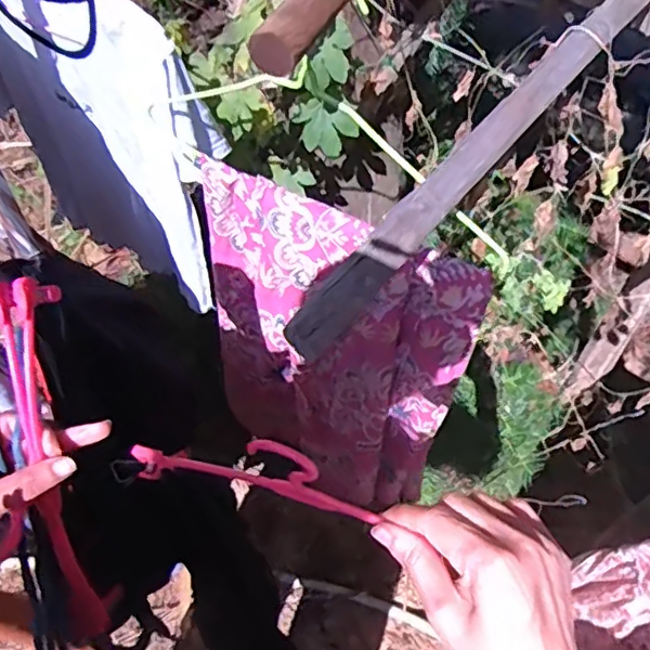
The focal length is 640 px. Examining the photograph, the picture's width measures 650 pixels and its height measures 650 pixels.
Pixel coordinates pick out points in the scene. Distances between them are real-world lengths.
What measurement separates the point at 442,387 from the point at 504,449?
0.73 metres

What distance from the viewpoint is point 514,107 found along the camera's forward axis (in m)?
0.50

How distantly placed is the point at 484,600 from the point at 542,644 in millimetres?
30

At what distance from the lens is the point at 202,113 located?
74.7 centimetres

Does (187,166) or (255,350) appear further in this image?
(255,350)

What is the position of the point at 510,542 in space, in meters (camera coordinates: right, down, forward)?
(0.088, 0.103, 0.302)

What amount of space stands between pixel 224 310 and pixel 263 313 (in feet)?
0.35

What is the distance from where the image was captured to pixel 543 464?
1403 millimetres

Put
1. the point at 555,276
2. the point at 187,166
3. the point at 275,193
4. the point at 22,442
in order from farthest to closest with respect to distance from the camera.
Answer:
the point at 555,276 → the point at 187,166 → the point at 275,193 → the point at 22,442

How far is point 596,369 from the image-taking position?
4.572ft

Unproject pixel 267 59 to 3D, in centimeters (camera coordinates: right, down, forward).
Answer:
(-3.6, -16.5, 40.0)

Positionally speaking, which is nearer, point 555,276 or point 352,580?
point 555,276

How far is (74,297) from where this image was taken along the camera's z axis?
0.46 m

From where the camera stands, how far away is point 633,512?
1443mm

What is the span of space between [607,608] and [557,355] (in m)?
0.62

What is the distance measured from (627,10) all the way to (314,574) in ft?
3.73

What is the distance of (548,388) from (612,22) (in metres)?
0.98

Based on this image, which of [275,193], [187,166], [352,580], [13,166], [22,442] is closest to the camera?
[22,442]

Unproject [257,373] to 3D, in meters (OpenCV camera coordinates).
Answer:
(-0.099, 0.071, 0.929)

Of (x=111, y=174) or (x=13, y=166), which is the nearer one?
(x=111, y=174)

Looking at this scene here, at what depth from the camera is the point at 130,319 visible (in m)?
0.54

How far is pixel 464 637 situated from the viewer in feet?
0.97

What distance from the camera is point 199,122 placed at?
724mm
